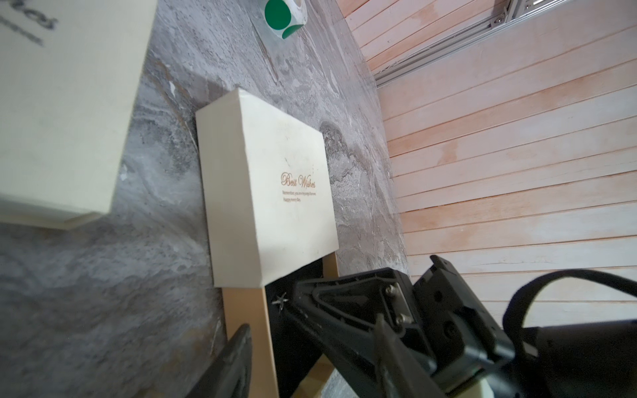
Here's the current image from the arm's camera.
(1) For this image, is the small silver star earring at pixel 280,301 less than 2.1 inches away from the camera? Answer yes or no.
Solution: no
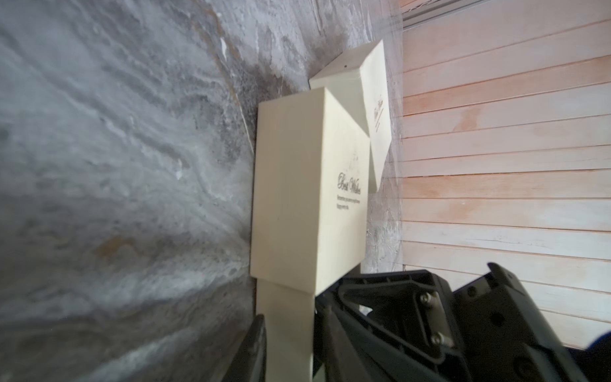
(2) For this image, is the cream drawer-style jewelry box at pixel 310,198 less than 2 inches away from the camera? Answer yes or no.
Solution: no
